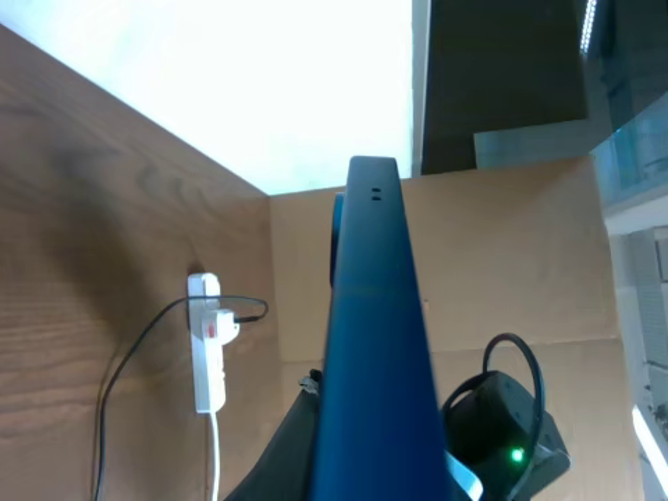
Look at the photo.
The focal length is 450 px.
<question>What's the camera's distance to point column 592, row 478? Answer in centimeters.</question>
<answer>Around 92.4 cm.</answer>
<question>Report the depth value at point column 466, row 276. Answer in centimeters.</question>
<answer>Roughly 101.5 cm.</answer>
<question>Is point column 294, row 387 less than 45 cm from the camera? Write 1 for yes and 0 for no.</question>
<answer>0</answer>
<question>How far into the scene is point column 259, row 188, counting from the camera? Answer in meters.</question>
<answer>1.071 m or so.</answer>
